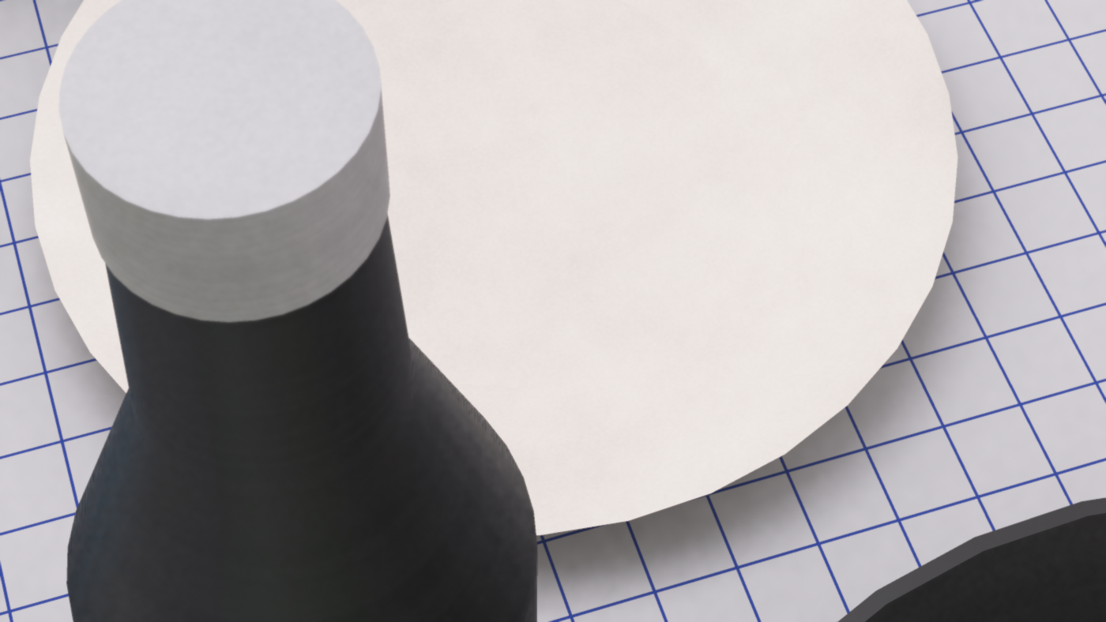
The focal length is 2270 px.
the point at column 577, row 282 depth estimate: 474 mm
shallower of the point at column 260, row 52 and the point at column 990, row 269: The point at column 260, row 52
camera depth of the point at column 984, row 442: 458 mm
camera depth of the point at column 493, row 601: 277 mm
true distance the point at column 984, row 442 to the point at column 493, row 601: 205 mm
the point at column 423, row 334 depth: 467 mm
the point at column 990, row 269 distance from the point at column 528, row 189: 100 mm
